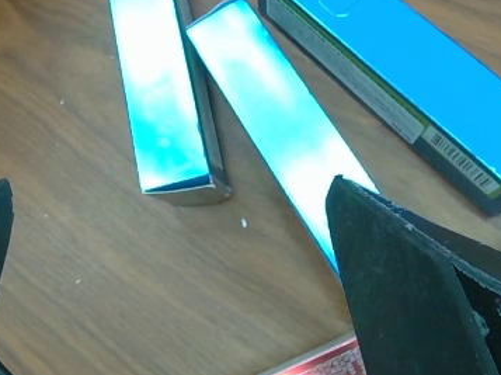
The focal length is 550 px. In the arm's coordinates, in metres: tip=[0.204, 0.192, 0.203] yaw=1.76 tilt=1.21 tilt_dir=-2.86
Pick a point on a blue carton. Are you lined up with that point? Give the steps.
Blue carton: pixel (468, 122)
Where the gripper would land if lowered straight down: (254, 255)
Offset right in the image: about 0.113 m
Offset up in the image: about 0.056 m
Image right, in the arm's axes = (cos(yaw), sin(yaw)) = (cos(1.76), sin(1.76)) = (-0.188, 0.982)
Image up, in the arm's axes = (-sin(yaw), cos(yaw)) = (-0.982, -0.188)
Move = offset right * image right + offset up * image up = 0.113 * (-0.188, 0.982) + 0.056 * (-0.982, -0.188) = (-0.076, 0.100) m
Goal = tip + move = (0.204, 0.192) + (-0.076, 0.100) = (0.128, 0.292) m
Distance to move = sqrt((-0.076)^2 + 0.100^2) = 0.126 m
Lined up (within 0.02 m)? 0.126 >= 0.02, so no
